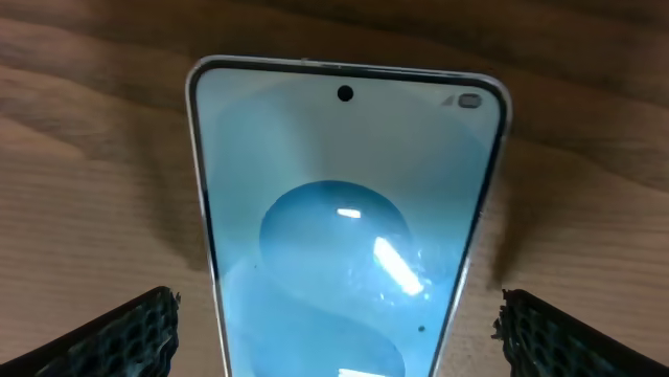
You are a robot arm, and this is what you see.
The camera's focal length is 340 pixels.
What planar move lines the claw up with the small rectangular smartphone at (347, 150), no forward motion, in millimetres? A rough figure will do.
Right: 3 millimeters / up: 46 millimeters.

